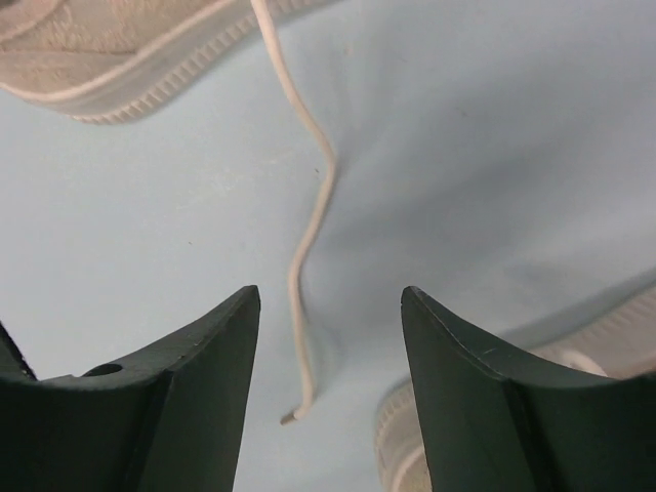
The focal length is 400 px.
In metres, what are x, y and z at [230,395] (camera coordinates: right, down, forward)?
(-0.027, 0.039, 0.107)

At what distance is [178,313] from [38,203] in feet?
0.317

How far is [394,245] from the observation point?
0.203m

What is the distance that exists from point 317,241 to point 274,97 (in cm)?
7.3

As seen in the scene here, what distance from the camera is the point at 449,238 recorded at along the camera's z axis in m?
0.200

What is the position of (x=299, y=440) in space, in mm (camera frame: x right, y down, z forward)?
(-19, 114, 237)

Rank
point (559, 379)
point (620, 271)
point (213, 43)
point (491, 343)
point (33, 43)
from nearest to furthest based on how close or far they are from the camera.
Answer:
1. point (559, 379)
2. point (491, 343)
3. point (33, 43)
4. point (213, 43)
5. point (620, 271)

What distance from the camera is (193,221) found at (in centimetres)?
21.1

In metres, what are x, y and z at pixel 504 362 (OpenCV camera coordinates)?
(0.034, 0.023, 0.079)

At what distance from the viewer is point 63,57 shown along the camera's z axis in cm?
13.5

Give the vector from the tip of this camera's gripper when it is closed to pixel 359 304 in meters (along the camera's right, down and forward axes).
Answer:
(0.015, 0.013, 0.063)

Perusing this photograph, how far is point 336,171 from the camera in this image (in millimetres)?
197

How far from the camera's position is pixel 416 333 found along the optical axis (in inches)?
4.93

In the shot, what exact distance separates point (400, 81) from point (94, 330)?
217 mm

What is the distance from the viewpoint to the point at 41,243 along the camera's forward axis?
0.730 feet

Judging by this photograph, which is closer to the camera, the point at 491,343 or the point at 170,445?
the point at 170,445

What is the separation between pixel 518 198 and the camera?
0.192m

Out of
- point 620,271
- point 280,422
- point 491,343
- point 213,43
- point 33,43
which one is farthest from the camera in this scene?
point 280,422

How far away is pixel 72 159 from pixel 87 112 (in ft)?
0.157

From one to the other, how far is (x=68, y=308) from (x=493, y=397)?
9.63 inches

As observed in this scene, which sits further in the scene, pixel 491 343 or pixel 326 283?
pixel 326 283

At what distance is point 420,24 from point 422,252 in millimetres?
106

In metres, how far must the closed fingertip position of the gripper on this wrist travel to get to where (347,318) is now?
0.070

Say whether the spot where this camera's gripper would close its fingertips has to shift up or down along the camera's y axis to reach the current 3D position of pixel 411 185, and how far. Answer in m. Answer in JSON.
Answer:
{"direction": "up", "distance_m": 0.048}

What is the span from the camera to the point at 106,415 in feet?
0.168

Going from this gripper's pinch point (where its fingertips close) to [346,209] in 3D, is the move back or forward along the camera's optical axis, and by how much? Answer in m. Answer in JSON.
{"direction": "forward", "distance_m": 0.052}

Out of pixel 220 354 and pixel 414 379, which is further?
pixel 414 379
